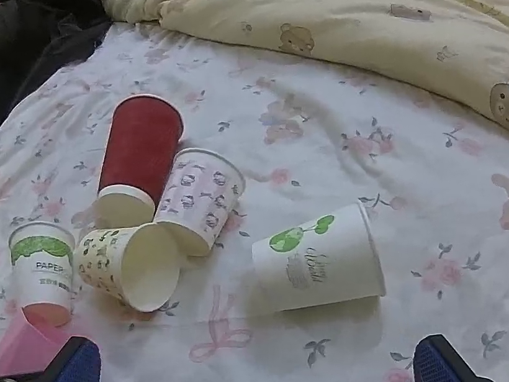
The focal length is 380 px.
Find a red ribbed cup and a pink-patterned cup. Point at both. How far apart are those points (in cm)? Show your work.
Red ribbed cup: at (135, 159), depth ≈ 36.6 cm
Pink-patterned cup: at (197, 203), depth ≈ 30.5 cm
Difference across the image ≈ 8.9 cm
Depth difference = 36.6 - 30.5 = 6.1 cm
Straight-line distance = √(difference across the image² + depth difference²) = √(8.9² + 6.1²) = 10.8 cm
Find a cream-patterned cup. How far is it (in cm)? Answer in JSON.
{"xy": [126, 259], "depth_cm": 27.7}
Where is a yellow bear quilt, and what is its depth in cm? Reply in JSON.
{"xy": [489, 4], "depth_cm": 38.1}
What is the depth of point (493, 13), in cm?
37.3
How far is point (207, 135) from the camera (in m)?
0.452
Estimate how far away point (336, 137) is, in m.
0.382
